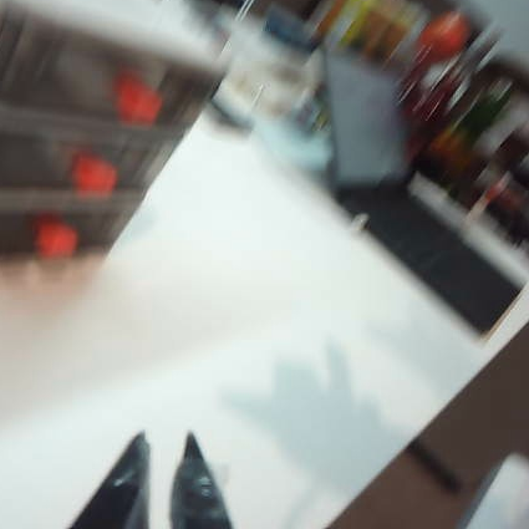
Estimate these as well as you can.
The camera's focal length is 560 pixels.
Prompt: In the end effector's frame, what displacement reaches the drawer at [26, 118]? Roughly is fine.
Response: left by 8 cm; up by 0 cm; forward by 18 cm

